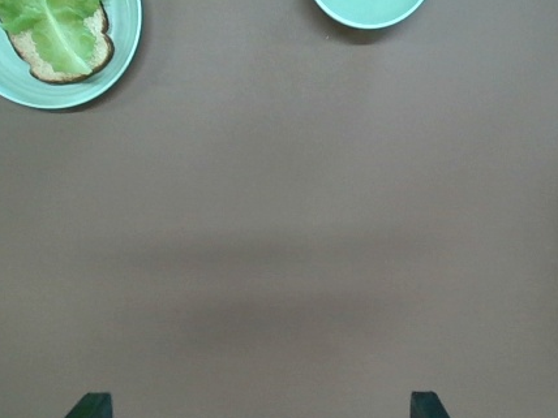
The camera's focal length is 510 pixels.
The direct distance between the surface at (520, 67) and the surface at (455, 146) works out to 4.5 inches.
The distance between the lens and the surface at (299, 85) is 22.1 inches.
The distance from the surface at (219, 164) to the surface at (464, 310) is 13.3 inches.
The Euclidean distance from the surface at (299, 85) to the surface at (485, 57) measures 8.3 inches.
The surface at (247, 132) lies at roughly 22.4 inches from the camera.
